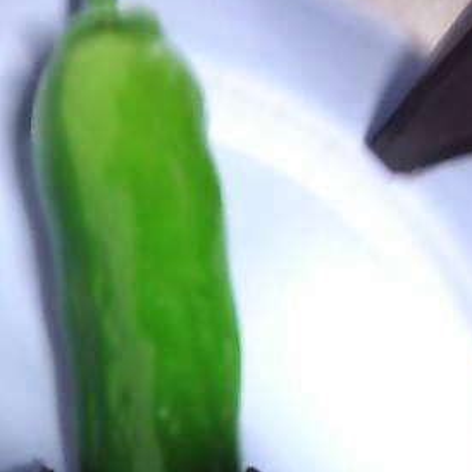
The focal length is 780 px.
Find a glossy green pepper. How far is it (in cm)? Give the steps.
Location: (126, 174)
Opposite edges: (67, 340), (237, 332)
Apparent span = sqrt((237 - 67)^2 + (340 - 332)^2) = 170 px
True span: about 2.9 cm
Distance = focal length * true span / apparent span = 780 * 2.9 / 170 = 13.3 cm
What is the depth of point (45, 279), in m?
0.15
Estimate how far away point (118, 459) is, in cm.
12.6
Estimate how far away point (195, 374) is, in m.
0.13
